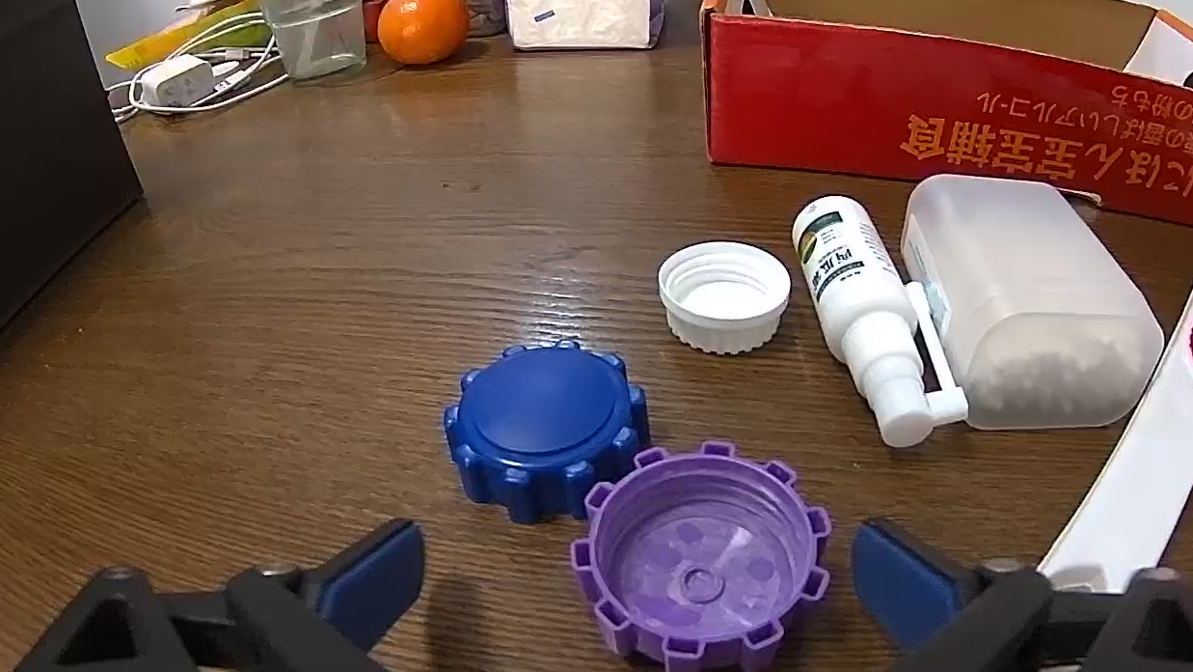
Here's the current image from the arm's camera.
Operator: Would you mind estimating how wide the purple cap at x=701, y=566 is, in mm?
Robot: I'd put it at 50 millimetres.
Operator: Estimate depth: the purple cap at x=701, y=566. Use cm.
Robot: It's about 15.8 centimetres away.
